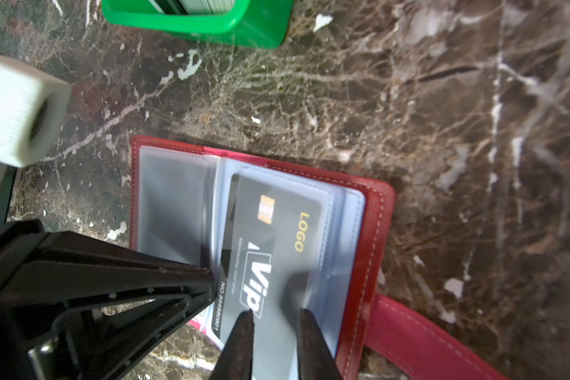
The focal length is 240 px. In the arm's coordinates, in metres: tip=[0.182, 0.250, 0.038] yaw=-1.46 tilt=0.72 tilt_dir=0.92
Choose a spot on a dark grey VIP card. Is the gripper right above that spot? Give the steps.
Dark grey VIP card: at (272, 241)
Where the gripper would land: (283, 313)
Offset right in the image ≈ -0.006 m
Offset up in the image ≈ 0.027 m
Image right, in the arm's axes = (cos(yaw), sin(yaw)) = (cos(-1.46), sin(-1.46)) = (0.111, -0.994)
Image up, in the arm's axes = (-sin(yaw), cos(yaw)) = (0.994, 0.111)
Move = offset right × image right + offset up × image up = -0.006 × (0.111, -0.994) + 0.027 × (0.994, 0.111) = (0.026, 0.009) m
Target = tip + move = (0.182, 0.250) + (0.026, 0.009) = (0.208, 0.259) m
Length of the move = √(0.026² + 0.009²) = 0.028 m
Lined up (within 0.02 m)? 0.028 ≥ 0.02, so no
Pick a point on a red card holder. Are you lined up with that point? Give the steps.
Red card holder: at (378, 192)
Where the gripper would land: (283, 313)
Offset right in the image ≈ 0.035 m
Offset up in the image ≈ 0.047 m
Image right, in the arm's axes = (cos(yaw), sin(yaw)) = (cos(-1.46), sin(-1.46)) = (0.111, -0.994)
Image up, in the arm's axes = (-sin(yaw), cos(yaw)) = (0.994, 0.111)
Move = offset right × image right + offset up × image up = 0.035 × (0.111, -0.994) + 0.047 × (0.994, 0.111) = (0.051, -0.030) m
Target = tip + move = (0.182, 0.250) + (0.051, -0.030) = (0.233, 0.220) m
Length of the move = √(0.051² + (-0.030)²) = 0.059 m
Lined up (within 0.02 m)? 0.059 ≥ 0.02, so no
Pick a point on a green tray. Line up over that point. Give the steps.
Green tray: at (255, 24)
Where the gripper would land: (283, 313)
Offset right in the image ≈ -0.006 m
Offset up in the image ≈ 0.109 m
Image right, in the arm's axes = (cos(yaw), sin(yaw)) = (cos(-1.46), sin(-1.46)) = (0.111, -0.994)
Image up, in the arm's axes = (-sin(yaw), cos(yaw)) = (0.994, 0.111)
Move = offset right × image right + offset up × image up = -0.006 × (0.111, -0.994) + 0.109 × (0.994, 0.111) = (0.108, 0.018) m
Target = tip + move = (0.182, 0.250) + (0.108, 0.018) = (0.290, 0.268) m
Length of the move = √(0.108² + 0.018²) = 0.109 m
Already lined up (within 0.02 m)? 0.109 ≥ 0.02, so no
